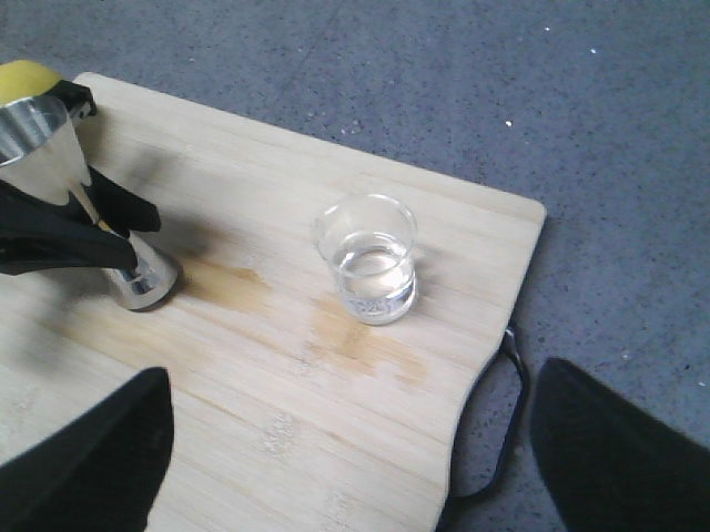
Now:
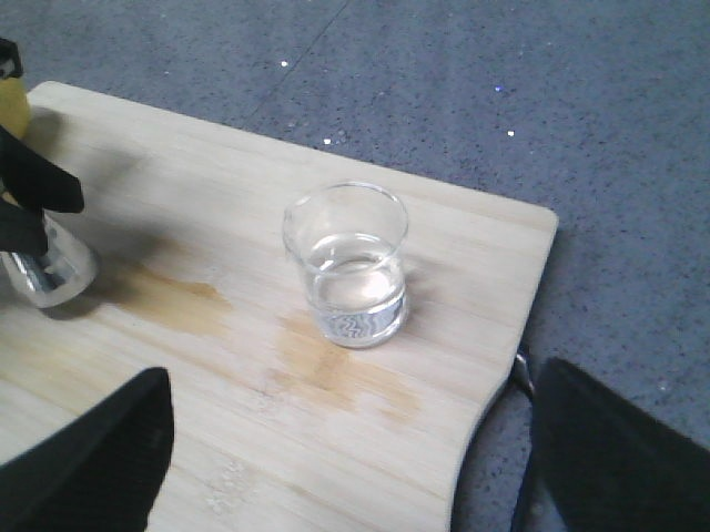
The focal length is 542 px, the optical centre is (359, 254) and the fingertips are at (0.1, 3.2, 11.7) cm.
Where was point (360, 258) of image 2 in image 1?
[377, 250]
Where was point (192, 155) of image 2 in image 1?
[225, 149]
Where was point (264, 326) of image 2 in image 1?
[299, 305]
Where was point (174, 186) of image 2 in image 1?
[212, 179]
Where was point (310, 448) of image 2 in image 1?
[341, 404]
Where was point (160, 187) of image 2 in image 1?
[200, 180]
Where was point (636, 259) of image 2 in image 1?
[612, 245]
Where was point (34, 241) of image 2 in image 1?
[127, 258]
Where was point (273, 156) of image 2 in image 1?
[296, 150]
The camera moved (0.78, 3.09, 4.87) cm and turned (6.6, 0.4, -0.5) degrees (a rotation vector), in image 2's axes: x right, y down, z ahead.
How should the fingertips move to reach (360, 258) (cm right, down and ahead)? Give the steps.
Match in image 1: (377, 250)
Lens distortion: small
Corrected for the turn = (377, 250) rotated by (-6.6, -0.4, 0.5) degrees = (373, 313)
Shift in y = 313 - 258 = 55 px
Pixels from centre = 313 - 254 = 59 px
Depth = (focal length × move down - pixels from centre × move ahead) / shift = (542 × 3.09 - 59 × 4.87) / 55 = (1674.78 - 287.33) / 55 = 1387.45 / 55 = 25.2 cm
Right of the camera = (x - centre x) × depth / focal length = (360 - 359) × 25.2 / 542 = 0.0 cm
Down from the camera = (y - centre y) × depth / focal length = (258 - 254) × 25.2 / 542 = 0.2 cm
From the fingertips = (right, down, depth) - fingertips = (0.0, 0.2, 25.2) - (0.1, 3.2, 11.7) = (-0.1, -3.0, 13.5) cm
If I closed now, would that point be between the fingertips? no
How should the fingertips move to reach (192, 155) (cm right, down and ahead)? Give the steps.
Match in image 1: (225, 149)
Lens distortion: small
Corrected for the turn = (225, 149) rotated by (-6.6, -0.4, 0.5) degrees = (224, 211)
Shift in y = 211 - 155 = 56 px
Pixels from centre = 211 - 254 = -43 px
Depth = (focal length × move down - pixels from centre × move ahead) / shift = (542 × 3.09 - (-43) × 4.87) / 56 = (1674.78 - (-209.41)) / 56 = 1884.19 / 56 = 33.6 cm
Right of the camera = (x - centre x) × depth / focal length = (192 - 359) × 33.6 / 542 = -10.4 cm
Down from the camera = (y - centre y) × depth / focal length = (155 - 254) × 33.6 / 542 = -6.1 cm
From the fingertips = (right, down, depth) - fingertips = (-10.4, -6.1, 33.6) - (0.1, 3.2, 11.7) = (-10.5, -9.3, 21.9) cm
If I closed now, would that point be between the fingertips? no
